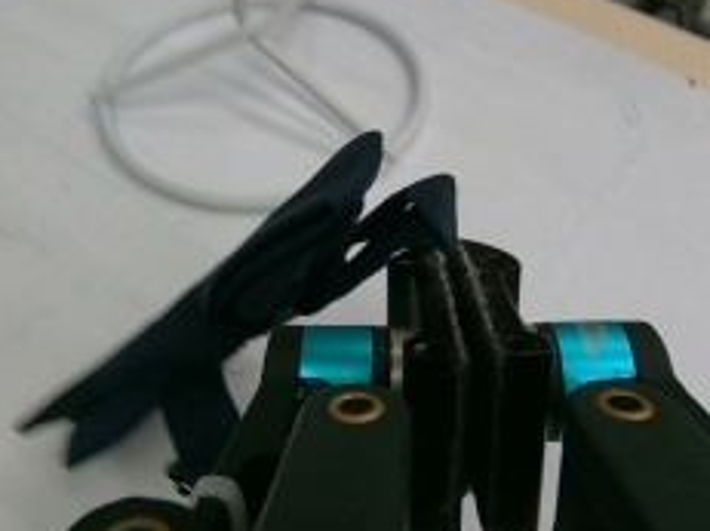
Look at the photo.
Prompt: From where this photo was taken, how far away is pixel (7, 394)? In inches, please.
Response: 8.0 inches

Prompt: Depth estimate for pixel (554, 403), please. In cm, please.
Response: 8.1 centimetres

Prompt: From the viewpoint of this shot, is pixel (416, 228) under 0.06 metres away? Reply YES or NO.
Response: NO

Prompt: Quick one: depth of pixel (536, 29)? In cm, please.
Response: 31.8 centimetres

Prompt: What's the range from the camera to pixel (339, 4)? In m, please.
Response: 0.322 metres

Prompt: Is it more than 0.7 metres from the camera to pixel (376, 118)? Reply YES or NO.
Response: NO

